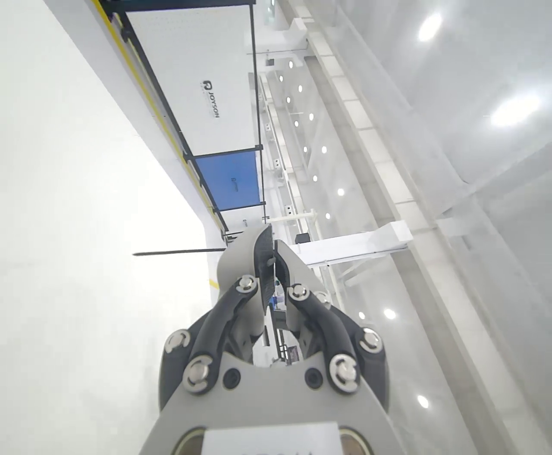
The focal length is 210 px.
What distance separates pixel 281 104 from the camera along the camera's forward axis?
653.2cm

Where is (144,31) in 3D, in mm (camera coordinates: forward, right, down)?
(1453, -1004, -1617)

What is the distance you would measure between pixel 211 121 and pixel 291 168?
4.336m

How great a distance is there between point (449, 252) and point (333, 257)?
176.0 cm

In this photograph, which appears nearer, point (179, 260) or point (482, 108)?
point (179, 260)

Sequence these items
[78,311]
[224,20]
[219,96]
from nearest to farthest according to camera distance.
[78,311] → [224,20] → [219,96]

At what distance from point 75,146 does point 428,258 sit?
3866 millimetres

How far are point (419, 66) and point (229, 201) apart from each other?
3670 mm

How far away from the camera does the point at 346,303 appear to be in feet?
17.706

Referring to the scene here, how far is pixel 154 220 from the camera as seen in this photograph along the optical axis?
41.7 centimetres

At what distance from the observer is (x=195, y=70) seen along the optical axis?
171.6cm

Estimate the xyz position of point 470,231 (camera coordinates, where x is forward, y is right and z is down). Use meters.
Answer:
(2.658, 2.734, -0.138)

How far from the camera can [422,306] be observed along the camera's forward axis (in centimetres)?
335.8

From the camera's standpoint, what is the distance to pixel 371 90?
12.741ft

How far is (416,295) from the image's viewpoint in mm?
3475

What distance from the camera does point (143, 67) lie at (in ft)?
5.442

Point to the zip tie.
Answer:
[177, 251]

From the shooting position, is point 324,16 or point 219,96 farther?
point 324,16

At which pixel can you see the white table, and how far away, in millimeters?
[65,215], 219 millimeters
